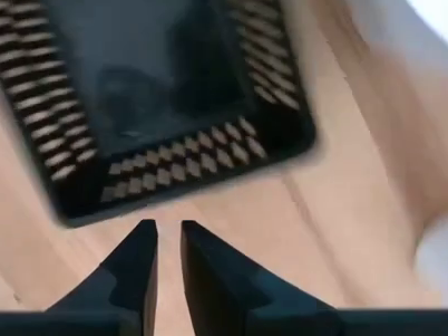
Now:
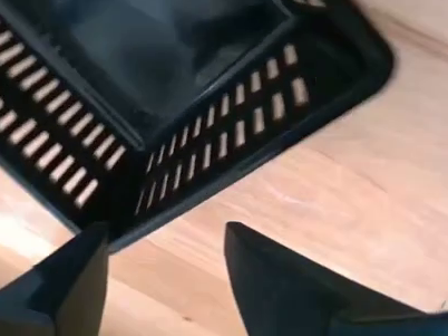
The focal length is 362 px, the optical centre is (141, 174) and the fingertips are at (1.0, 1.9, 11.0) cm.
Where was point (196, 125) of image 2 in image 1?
[160, 151]
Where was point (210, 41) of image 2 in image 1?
[188, 101]
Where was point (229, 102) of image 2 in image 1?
[191, 141]
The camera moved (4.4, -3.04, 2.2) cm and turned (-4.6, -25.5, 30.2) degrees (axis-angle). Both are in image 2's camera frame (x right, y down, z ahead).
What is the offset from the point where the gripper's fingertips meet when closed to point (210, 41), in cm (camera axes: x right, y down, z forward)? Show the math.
In image 1: (188, 101)
Lens distortion: small
Without the rotation = (188, 101) rotated by (4.6, 25.5, -30.2) degrees = (306, -5)
Disparity in x = 306 − 210 = 96 px
Pixels from centre = 306 − 141 = 165 px
Depth = (focal length × move right − pixels from centre × move ahead) / disparity = (362 × 4.4 − 165 × 2.2) / 96 = (1592.8 − 363) / 96 = 1229.8 / 96 = 12.8 cm
Right of the camera = (x − centre x) × depth / focal length = (210 − 141) × 12.8 / 362 = 2.4 cm
Down from the camera = (y − centre y) × depth / focal length = (41 − 174) × 12.8 / 362 = -4.7 cm
From the fingertips = (right, down, depth) − fingertips = (2.4, -4.7, 12.8) − (1.0, 1.9, 11.0) = (1.4, -6.6, 1.8) cm
Would closing now pinch that exact spot? no
